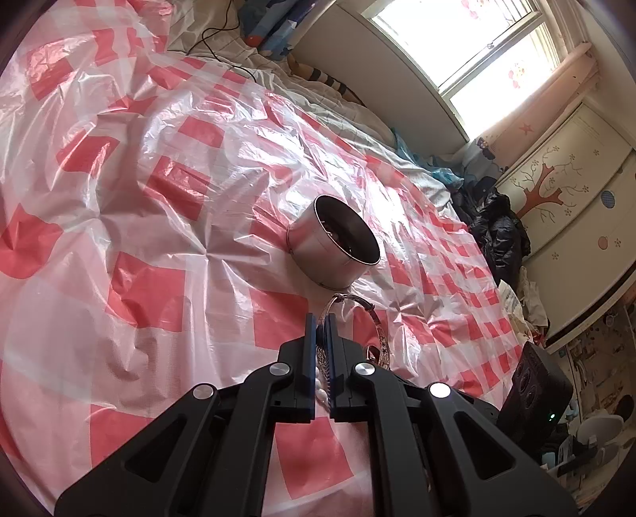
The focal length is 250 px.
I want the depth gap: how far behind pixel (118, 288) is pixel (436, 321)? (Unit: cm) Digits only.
27.2
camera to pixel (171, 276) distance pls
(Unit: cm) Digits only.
15.5
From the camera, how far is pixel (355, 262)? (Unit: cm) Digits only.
23.4
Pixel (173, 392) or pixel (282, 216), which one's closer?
pixel (173, 392)
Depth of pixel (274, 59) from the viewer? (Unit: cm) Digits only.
65.2
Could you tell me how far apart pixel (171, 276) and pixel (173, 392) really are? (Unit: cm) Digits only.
8.4
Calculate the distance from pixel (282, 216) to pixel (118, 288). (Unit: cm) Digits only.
18.8
